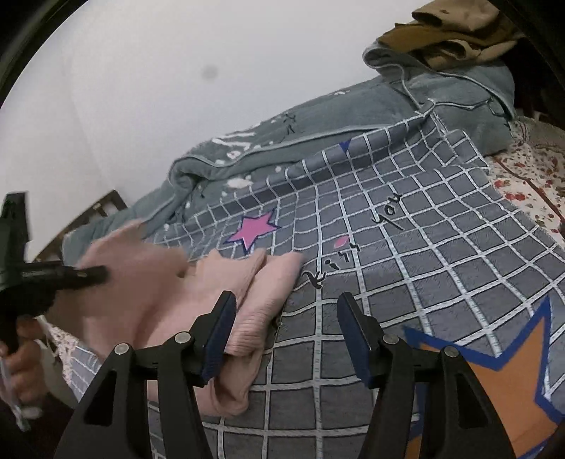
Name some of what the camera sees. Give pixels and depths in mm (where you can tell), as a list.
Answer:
- rumpled grey-blue fleece blanket (317, 130): 418 mm
- floral sheet (530, 176)

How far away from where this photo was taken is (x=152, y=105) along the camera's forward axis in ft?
2.416

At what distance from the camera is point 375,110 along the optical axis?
36.8 centimetres

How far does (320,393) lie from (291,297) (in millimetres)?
111

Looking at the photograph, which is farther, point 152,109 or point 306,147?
point 152,109

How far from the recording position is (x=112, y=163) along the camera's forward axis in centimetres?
94.1

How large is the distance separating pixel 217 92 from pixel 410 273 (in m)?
0.900

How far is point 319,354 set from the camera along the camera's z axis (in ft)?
0.498

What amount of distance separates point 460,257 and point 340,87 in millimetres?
721

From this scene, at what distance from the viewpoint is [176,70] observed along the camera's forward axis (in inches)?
24.86

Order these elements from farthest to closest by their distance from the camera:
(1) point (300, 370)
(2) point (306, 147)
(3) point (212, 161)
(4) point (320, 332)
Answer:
(3) point (212, 161) → (2) point (306, 147) → (4) point (320, 332) → (1) point (300, 370)

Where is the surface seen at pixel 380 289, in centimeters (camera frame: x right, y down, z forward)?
(8.5, 4.4, 18.1)

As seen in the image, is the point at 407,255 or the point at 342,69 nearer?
the point at 407,255

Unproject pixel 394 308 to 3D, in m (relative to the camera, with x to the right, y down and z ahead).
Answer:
(0.088, 0.055, 0.156)

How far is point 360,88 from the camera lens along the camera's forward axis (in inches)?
19.76

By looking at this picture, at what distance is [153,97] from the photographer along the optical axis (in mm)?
712

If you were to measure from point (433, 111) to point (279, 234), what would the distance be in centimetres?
37.9

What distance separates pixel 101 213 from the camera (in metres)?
0.937
